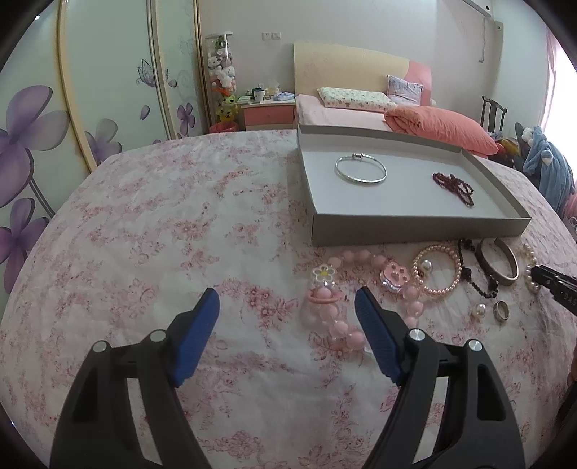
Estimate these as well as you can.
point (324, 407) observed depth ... 9.7 centimetres
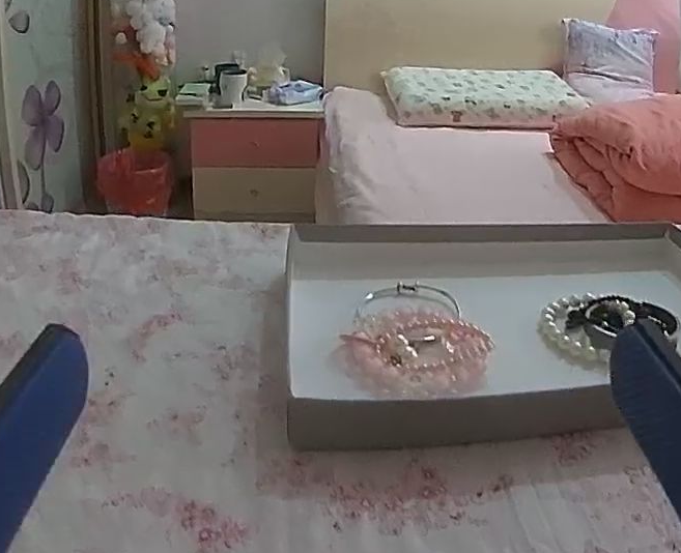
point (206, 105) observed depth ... 202.3 centimetres
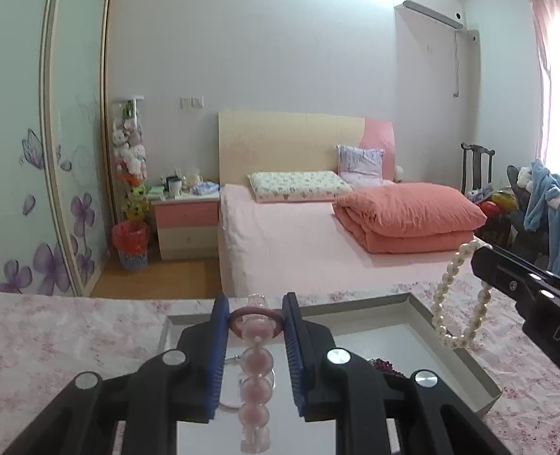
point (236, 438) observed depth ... 20.2 centimetres
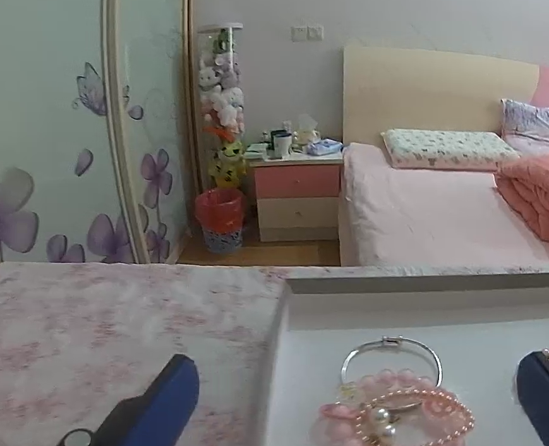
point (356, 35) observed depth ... 195.8 centimetres
